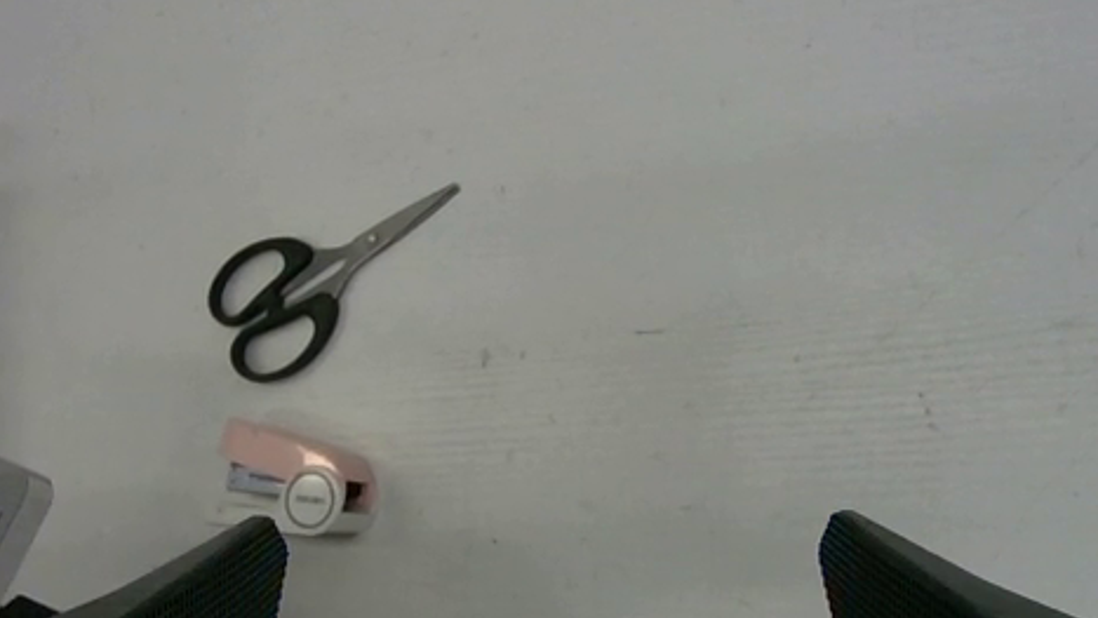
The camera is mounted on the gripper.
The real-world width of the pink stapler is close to 1.4 inches.
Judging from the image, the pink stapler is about 2.3 inches long.
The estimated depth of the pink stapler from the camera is 13.2 inches.
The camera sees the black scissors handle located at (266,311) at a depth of 15.0 inches.
